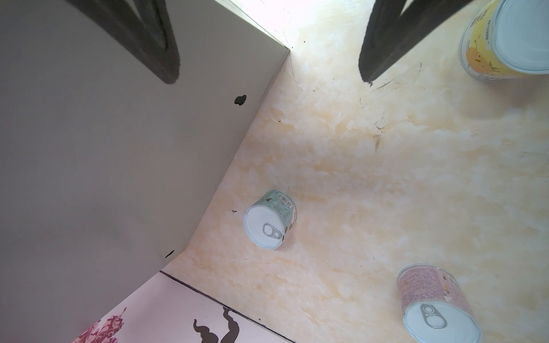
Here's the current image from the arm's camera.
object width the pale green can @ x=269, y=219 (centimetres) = 7.0
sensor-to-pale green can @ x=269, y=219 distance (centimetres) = 30.1
